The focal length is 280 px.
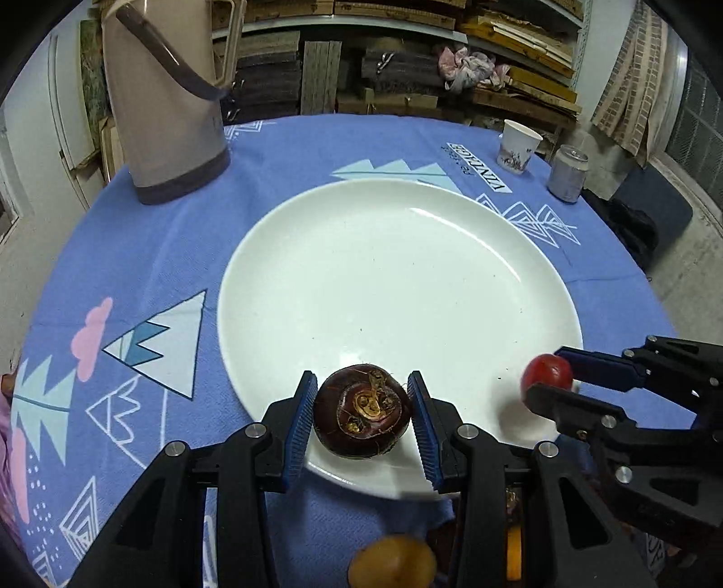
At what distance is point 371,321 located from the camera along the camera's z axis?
7.46 inches

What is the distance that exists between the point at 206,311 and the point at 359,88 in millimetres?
1415

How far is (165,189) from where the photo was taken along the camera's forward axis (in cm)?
27.2

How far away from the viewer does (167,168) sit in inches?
9.99

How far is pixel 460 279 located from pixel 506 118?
1.40 metres

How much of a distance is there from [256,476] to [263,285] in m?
0.15

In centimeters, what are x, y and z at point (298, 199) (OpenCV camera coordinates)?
(-5.4, -9.0, 21.6)

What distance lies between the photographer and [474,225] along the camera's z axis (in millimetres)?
242

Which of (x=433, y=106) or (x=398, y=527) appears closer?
(x=398, y=527)

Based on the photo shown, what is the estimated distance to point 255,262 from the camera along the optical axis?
0.19 meters

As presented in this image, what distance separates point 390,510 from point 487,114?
4.939 feet

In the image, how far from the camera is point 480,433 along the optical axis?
0.243 ft

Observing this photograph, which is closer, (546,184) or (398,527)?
(398,527)

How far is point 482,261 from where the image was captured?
23.2cm

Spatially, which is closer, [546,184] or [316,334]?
[316,334]

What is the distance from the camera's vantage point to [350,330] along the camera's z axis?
0.605 feet

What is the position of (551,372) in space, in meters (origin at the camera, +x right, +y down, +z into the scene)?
(0.098, 0.033, 0.118)
